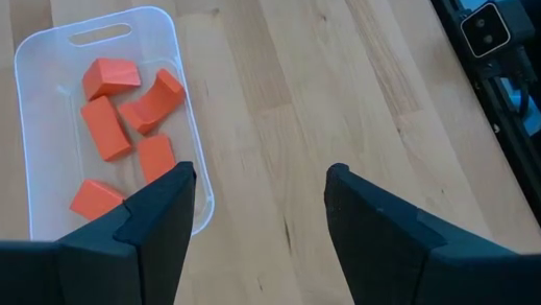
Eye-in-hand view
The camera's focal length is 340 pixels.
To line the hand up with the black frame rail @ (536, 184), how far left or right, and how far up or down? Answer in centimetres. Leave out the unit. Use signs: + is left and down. -29.1, 11.6
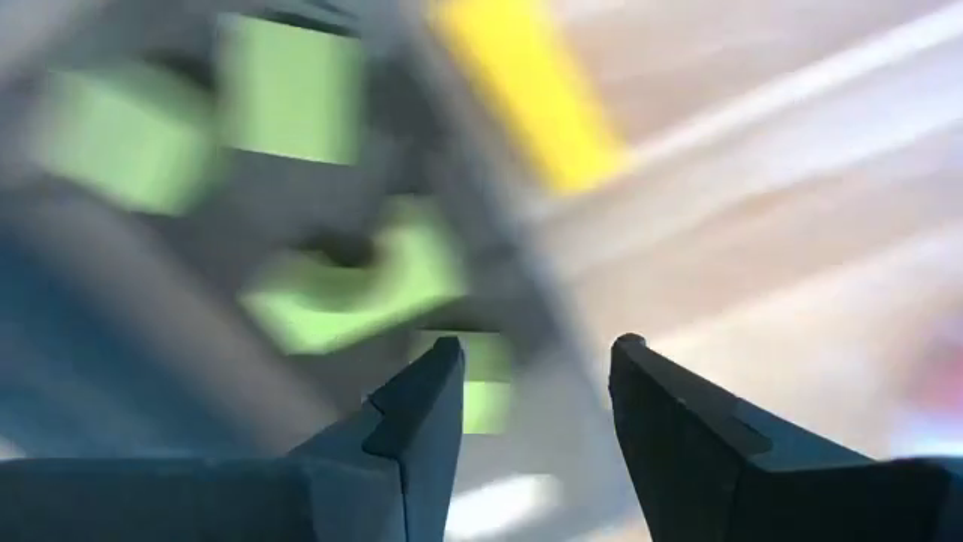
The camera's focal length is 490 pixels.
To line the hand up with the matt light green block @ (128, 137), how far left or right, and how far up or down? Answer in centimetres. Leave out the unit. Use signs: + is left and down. 11.3, -4.5
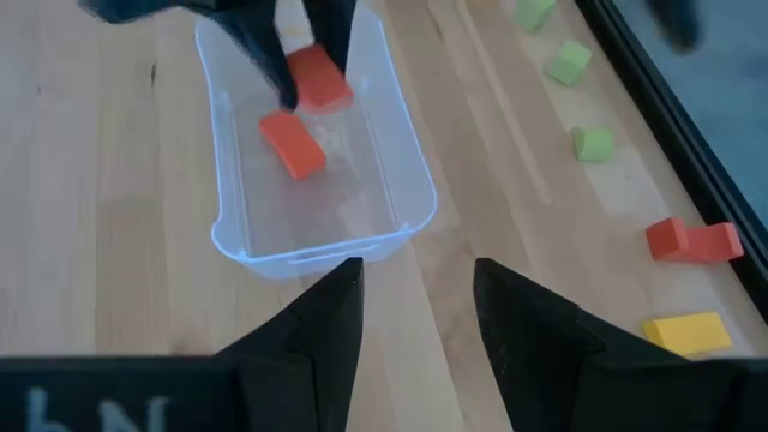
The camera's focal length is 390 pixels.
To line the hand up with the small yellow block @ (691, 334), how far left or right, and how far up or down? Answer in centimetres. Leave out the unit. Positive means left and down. -23.9, 14.2
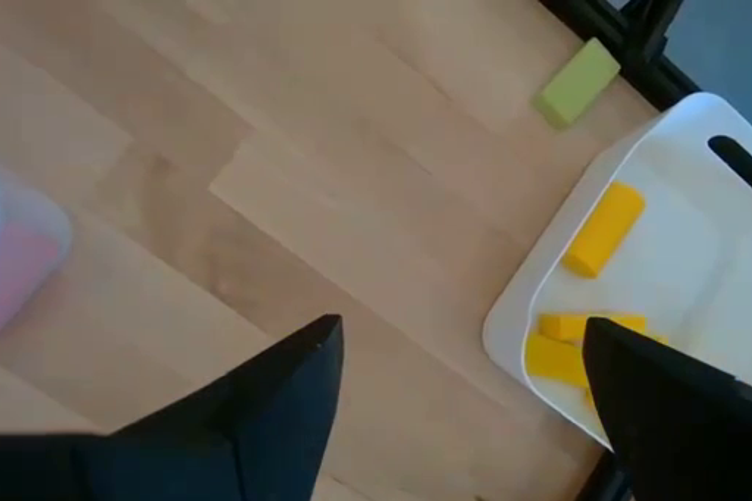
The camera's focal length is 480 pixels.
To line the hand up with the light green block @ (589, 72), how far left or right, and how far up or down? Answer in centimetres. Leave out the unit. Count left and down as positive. -10.7, -6.5
